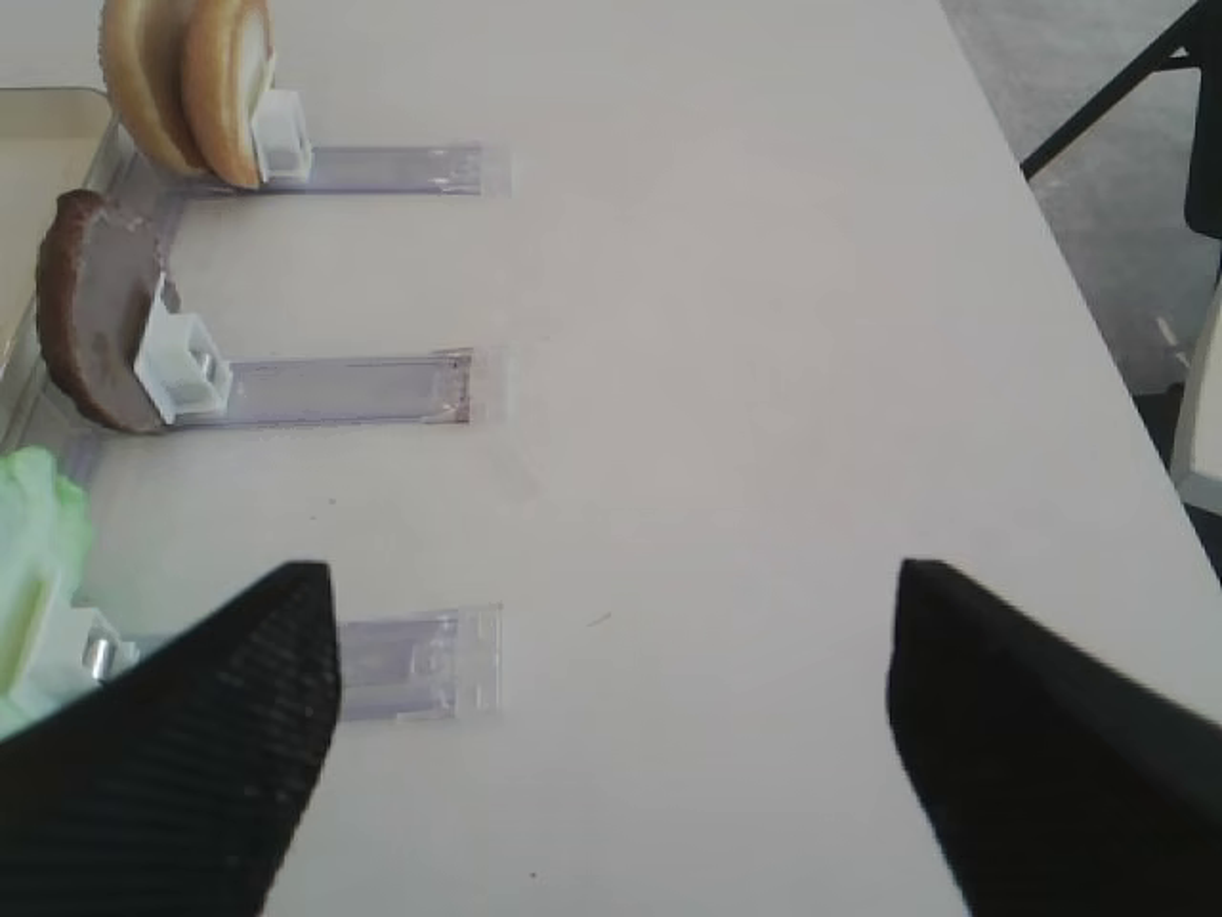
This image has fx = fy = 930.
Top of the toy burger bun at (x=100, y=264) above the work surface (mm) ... 93
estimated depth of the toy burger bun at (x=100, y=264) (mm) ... 329
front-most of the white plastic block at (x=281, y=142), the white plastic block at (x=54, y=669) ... white plastic block at (x=54, y=669)
